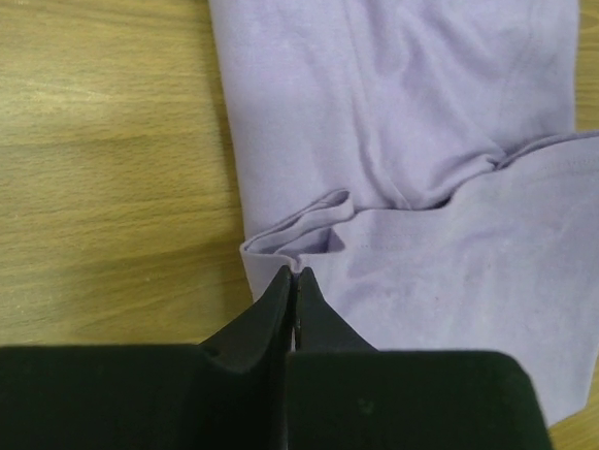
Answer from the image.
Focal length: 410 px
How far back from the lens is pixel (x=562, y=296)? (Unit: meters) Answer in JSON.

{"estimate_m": 0.275}

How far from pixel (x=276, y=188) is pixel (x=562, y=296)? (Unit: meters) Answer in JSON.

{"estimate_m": 0.225}

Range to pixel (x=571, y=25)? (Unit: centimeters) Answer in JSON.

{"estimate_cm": 23.2}

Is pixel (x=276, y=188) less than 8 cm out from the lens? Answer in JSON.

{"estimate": false}

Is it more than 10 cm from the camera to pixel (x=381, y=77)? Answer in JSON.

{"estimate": true}

